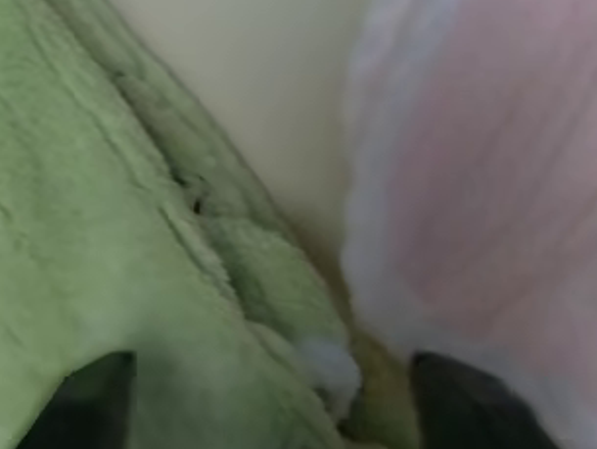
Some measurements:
Does the point at (294, 199) lie beyond 8 cm of the camera? Reply YES or NO.
YES
Does the point at (222, 69) lie beyond 30 cm of the camera? Reply YES or NO.
NO
Does the point at (280, 263) lie beyond 20 cm of the camera? Reply YES or NO.
NO
Does the point at (511, 179) lie beyond 8 cm of the camera? Reply YES or NO.
YES
Does the point at (515, 416) lie beyond 20 cm of the camera? Reply YES or NO.
NO
Does the point at (502, 242) lie beyond 13 cm of the camera? Reply YES or NO.
YES
